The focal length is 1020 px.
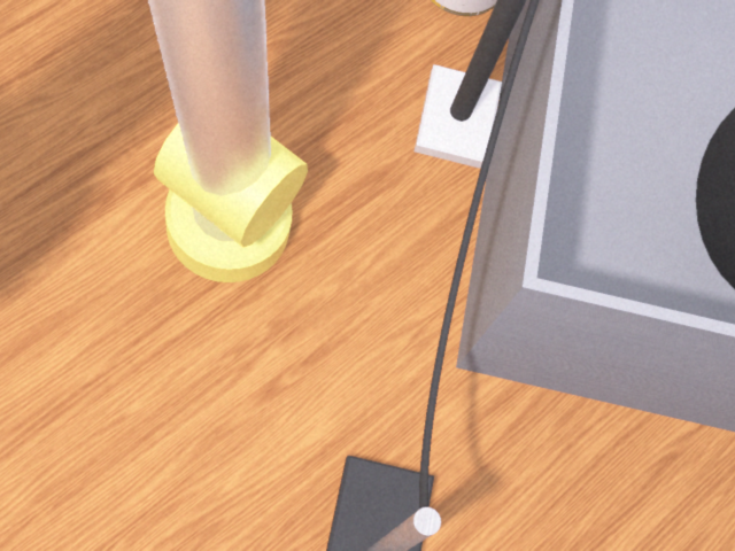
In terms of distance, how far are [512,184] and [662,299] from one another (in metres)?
0.180

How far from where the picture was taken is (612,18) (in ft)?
2.940

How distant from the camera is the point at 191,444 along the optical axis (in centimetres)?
71.0

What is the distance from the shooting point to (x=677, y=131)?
86.3 cm

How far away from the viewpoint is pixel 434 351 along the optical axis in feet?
2.502

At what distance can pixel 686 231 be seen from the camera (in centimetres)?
82.9

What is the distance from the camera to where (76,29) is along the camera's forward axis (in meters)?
0.817

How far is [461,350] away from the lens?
755 mm

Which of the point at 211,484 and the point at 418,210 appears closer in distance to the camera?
the point at 211,484

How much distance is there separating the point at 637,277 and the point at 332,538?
1.039 ft

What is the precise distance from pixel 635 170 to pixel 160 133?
1.260 feet

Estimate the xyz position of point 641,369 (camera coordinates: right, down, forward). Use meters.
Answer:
(0.183, 0.063, 0.691)

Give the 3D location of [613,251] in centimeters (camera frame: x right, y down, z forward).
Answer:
(19.4, -1.9, 81.2)

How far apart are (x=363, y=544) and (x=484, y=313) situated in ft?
0.576

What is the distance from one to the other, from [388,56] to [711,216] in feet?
0.977

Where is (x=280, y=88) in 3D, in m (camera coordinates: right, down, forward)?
(-0.070, -0.151, 0.825)

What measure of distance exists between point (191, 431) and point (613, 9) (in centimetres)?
51.5

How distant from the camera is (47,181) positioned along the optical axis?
0.765 m

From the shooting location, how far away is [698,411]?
748mm
